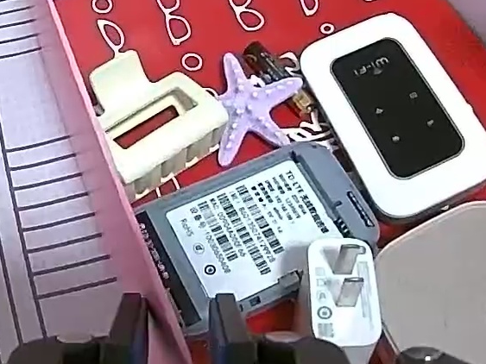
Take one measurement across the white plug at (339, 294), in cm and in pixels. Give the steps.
Actual span ≈ 2.7 cm
Endpoints: (299, 294), (377, 294)
Apparent span = 377 - 299 = 78 px
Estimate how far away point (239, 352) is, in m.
0.109
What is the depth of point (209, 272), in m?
0.251
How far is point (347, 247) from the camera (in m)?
0.208
